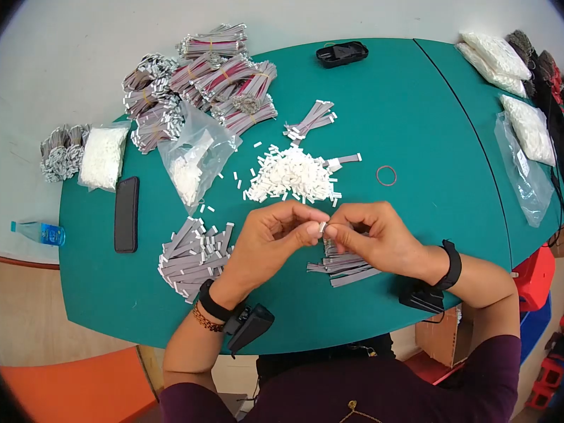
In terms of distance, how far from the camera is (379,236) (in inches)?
8.03

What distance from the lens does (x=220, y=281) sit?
0.230 metres

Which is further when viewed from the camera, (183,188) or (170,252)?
(183,188)

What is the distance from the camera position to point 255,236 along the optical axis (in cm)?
22.1

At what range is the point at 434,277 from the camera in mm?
200

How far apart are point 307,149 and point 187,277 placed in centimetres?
27.9

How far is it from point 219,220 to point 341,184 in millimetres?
199

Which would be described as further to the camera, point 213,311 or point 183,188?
point 183,188

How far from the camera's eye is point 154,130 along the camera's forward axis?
355 mm

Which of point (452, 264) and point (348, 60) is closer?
point (452, 264)

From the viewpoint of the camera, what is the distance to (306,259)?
0.304 m

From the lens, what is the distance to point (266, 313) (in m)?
0.234

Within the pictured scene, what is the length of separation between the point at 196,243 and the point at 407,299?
0.311 metres

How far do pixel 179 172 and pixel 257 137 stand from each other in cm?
15.3

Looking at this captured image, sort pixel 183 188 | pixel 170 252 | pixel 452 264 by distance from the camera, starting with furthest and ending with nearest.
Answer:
pixel 183 188 > pixel 170 252 > pixel 452 264

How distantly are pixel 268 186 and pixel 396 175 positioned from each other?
0.673 ft

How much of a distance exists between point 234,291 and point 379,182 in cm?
25.7

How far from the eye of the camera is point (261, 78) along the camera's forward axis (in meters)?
0.311

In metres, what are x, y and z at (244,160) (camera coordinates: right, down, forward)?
(-0.064, -0.086, 0.354)

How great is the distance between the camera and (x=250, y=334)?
0.224 m

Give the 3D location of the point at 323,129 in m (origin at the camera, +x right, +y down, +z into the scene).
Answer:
(0.069, -0.135, 0.337)

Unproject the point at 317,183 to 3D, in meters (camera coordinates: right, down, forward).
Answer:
(0.053, -0.042, 0.317)

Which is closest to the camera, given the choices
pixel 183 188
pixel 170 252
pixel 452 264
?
pixel 452 264
